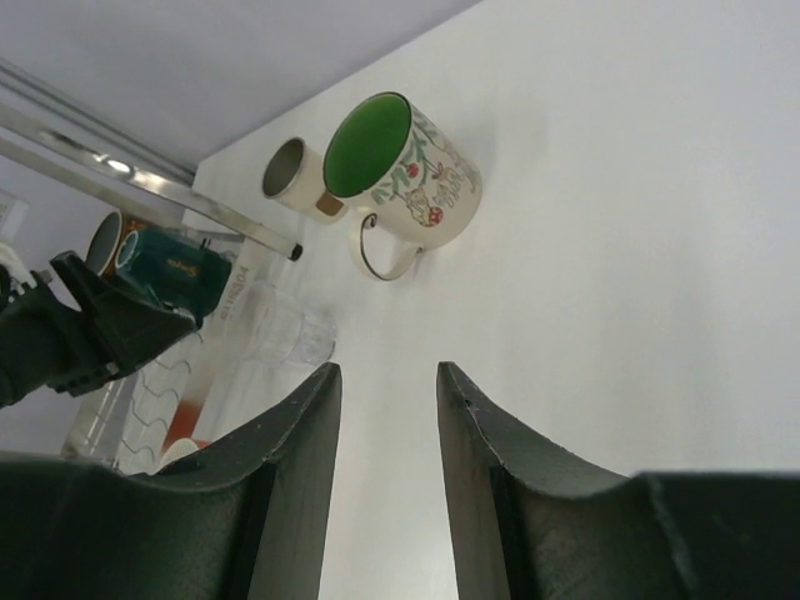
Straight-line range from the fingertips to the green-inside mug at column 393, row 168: 26.2 centimeters.
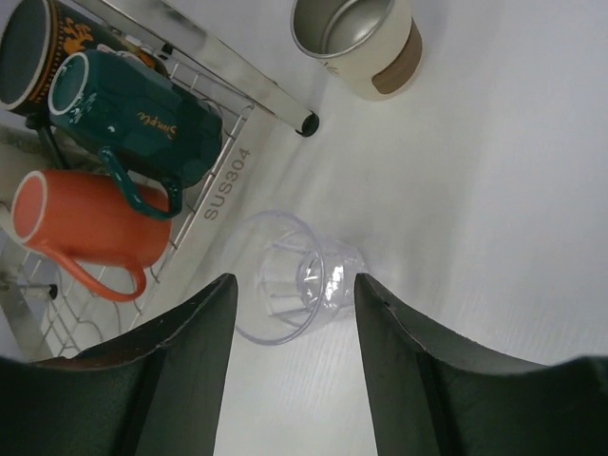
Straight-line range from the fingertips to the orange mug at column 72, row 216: 21.8 centimeters.
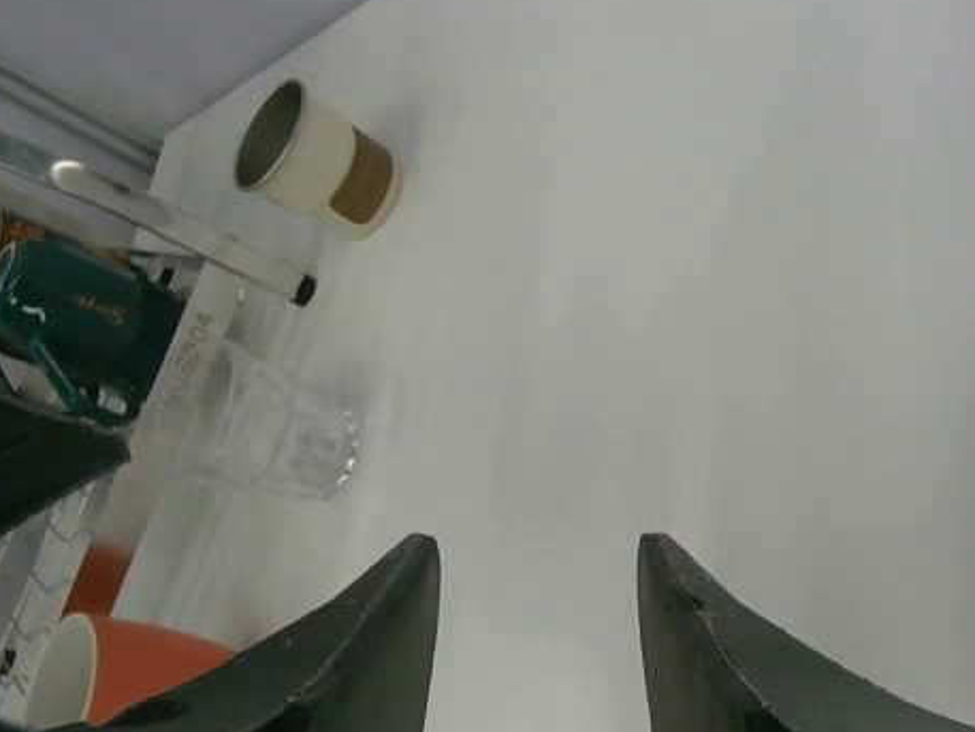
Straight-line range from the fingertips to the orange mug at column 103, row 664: 35.3 centimeters.
